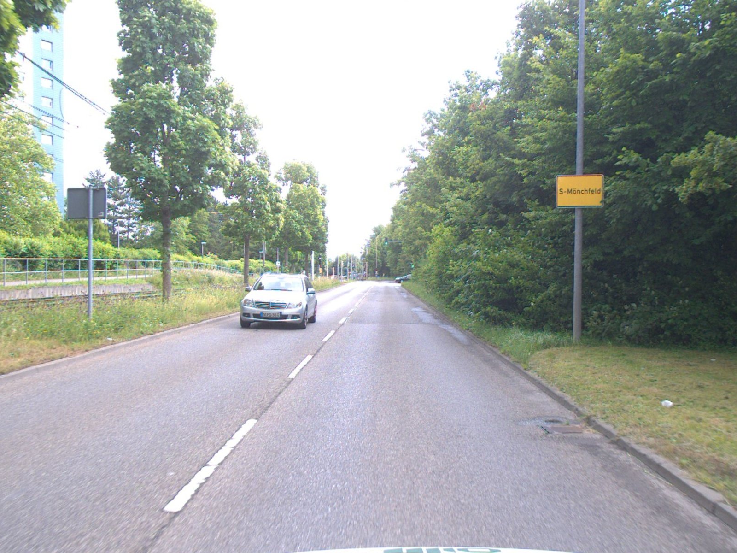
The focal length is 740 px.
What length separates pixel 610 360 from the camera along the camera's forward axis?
11569 mm

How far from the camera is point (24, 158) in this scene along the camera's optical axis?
249 feet

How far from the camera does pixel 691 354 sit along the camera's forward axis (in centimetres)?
1287

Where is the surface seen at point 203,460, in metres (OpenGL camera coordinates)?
(-1.35, -1.44, -6.19)

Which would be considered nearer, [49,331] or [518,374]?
[518,374]

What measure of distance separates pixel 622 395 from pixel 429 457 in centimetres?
339

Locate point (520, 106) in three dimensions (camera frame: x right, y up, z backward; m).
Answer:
(3.54, 3.79, -17.20)

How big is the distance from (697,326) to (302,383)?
8.27m

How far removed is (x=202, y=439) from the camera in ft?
22.8

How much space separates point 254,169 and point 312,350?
2076 cm

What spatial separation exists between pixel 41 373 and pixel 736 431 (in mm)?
9039

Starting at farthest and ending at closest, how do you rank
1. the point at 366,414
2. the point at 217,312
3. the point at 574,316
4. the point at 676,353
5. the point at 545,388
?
the point at 217,312 > the point at 574,316 > the point at 676,353 > the point at 545,388 > the point at 366,414

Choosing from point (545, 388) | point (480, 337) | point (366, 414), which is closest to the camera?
point (366, 414)

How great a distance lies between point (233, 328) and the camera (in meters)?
19.8

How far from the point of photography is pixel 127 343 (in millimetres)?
14564

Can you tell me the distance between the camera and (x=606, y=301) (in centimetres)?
1596

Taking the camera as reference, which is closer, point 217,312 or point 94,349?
point 94,349

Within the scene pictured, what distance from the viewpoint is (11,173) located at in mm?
73167

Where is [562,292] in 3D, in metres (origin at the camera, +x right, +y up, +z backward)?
(4.32, -0.35, -16.36)

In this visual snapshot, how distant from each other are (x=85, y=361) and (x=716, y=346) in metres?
11.2

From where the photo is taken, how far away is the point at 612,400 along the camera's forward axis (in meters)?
8.35

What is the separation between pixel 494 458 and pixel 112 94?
793 inches

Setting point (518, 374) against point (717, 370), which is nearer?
point (717, 370)
